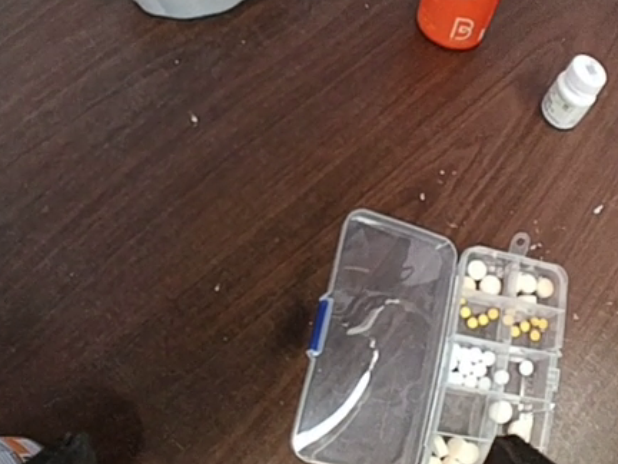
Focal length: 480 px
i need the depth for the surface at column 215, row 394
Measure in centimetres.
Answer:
24.0 centimetres
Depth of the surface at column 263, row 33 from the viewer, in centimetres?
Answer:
32.7 centimetres
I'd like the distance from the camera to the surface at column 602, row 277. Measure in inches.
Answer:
10.4 inches
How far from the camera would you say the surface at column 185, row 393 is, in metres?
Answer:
0.239 metres
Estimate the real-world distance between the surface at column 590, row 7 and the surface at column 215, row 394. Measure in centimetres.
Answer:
43.1 centimetres
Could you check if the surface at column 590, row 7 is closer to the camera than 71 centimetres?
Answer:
yes
